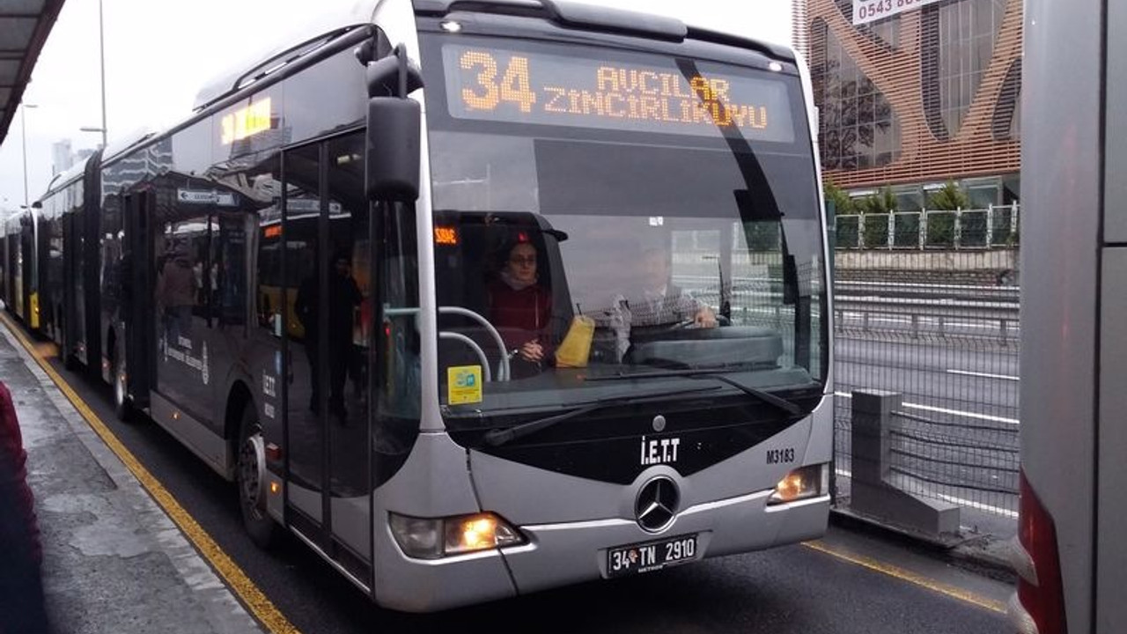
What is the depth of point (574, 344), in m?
4.67
